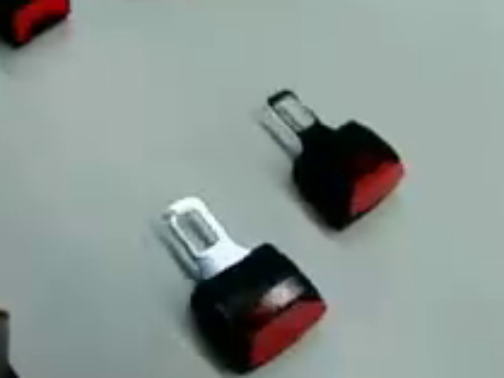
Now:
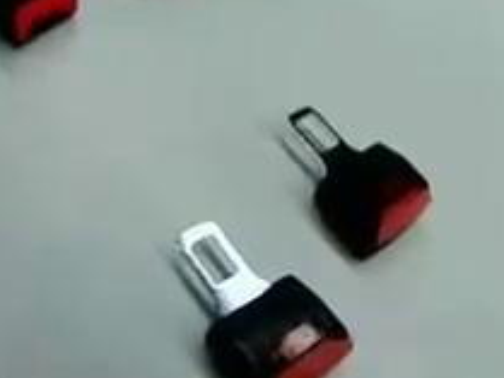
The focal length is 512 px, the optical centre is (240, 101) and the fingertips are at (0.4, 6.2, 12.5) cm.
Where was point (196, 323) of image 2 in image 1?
[182, 289]
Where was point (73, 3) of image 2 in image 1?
[66, 6]
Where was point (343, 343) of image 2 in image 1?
[317, 305]
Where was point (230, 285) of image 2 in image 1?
[212, 253]
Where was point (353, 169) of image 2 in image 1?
[327, 146]
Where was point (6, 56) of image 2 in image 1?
[6, 57]
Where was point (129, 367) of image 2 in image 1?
[119, 330]
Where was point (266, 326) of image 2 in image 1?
[244, 290]
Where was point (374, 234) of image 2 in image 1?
[348, 205]
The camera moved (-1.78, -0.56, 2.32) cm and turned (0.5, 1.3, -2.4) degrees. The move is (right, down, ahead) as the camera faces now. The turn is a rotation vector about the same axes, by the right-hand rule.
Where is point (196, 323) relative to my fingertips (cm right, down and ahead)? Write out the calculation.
Match in image 1: (182, 289)
Lens distortion: large, but it mostly cancels out here
With the camera's turn undone = (182, 289) rotated by (-0.5, -1.3, 2.4) degrees = (162, 292)
Shift in x = 162 − 196 = -34 px
Pixels from centre = 162 − 240 = -78 px
Depth = (focal length × move right − pixels from centre × move ahead) / shift = (512 × (-1.78) − (-78) × 2.32) / (-34) = (-911.36 − (-180.96)) / (-34) = -730.4 / (-34) = 21.5 cm
Right of the camera ≈ -2.0 cm
Down from the camera ≈ 10.1 cm
Offset = (right, down, depth) − fingertips = (-2.0, 10.1, 21.5) − (0.4, 6.2, 12.5) = (-2.4, 3.9, 9.0) cm
Between the fingers? no
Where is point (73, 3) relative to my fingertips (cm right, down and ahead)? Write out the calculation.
Match in image 1: (66, 6)
Lens distortion: too large to triangulate
Depth by eye ≈ 29.6 cm
Right of the camera ≈ -10.1 cm
Down from the camera ≈ -6.0 cm
Offset = (right, down, depth) − fingertips = (-10.1, -6.0, 29.6) − (0.4, 6.2, 12.5) = (-10.5, -12.2, 17.1) cm
Between the fingers? no
